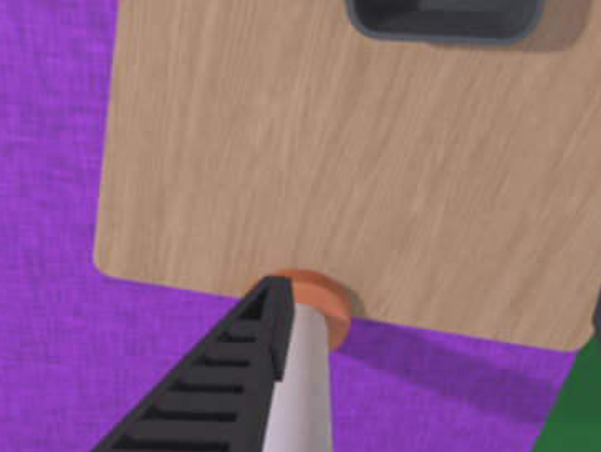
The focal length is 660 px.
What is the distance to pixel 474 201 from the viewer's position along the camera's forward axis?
49.8 centimetres

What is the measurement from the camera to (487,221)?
1.670ft

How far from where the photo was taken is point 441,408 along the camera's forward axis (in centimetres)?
64.2

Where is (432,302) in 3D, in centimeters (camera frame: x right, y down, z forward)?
(11.4, 6.6, 55.8)

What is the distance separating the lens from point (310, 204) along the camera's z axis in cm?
50.0

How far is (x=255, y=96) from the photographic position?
1.477 feet

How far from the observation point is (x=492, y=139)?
1.533ft

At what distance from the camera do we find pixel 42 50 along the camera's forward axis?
437 millimetres

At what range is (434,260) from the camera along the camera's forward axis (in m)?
0.53

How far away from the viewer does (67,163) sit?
484mm

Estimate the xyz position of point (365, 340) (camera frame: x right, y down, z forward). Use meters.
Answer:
(0.059, 0.102, 0.587)

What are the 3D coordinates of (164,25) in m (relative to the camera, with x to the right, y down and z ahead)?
(-0.084, -0.126, 0.423)
